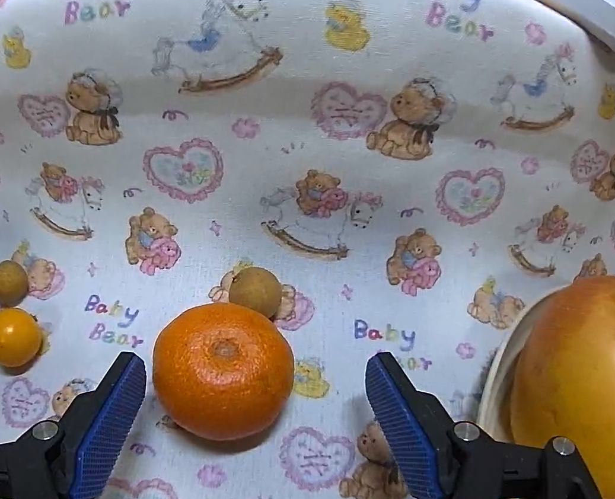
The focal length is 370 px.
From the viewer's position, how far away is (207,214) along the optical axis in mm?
167

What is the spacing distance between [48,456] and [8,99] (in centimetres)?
15.3

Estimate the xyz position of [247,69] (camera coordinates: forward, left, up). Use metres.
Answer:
(0.120, 0.020, 0.066)

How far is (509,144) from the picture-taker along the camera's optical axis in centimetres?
14.2

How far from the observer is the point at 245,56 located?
0.116 m

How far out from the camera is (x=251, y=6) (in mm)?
103

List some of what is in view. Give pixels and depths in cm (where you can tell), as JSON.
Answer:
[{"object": "printed baby-bear cloth", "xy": [256, 169], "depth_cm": 15.3}, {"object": "large yellow-red apple", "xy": [598, 394]}, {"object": "small orange kumquat", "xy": [13, 338], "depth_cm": 11.9}, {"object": "cream plate", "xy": [493, 376], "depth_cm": 12.4}, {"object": "small brown fruit", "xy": [254, 291], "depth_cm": 15.2}, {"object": "big mandarin", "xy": [223, 370], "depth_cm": 10.8}]

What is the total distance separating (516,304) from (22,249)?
0.944 feet

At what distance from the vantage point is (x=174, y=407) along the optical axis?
108 mm

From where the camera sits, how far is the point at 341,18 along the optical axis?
10.7 cm

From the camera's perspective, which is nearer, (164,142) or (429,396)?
(429,396)

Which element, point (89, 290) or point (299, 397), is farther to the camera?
point (89, 290)

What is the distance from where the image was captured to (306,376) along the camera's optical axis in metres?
0.148

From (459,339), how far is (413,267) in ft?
0.144

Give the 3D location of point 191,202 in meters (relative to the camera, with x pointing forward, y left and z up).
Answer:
(0.163, 0.053, 0.022)

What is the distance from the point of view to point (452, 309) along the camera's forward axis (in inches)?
6.98

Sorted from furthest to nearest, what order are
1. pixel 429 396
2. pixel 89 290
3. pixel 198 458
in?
pixel 89 290 → pixel 198 458 → pixel 429 396

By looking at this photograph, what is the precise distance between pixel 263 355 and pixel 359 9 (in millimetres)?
122
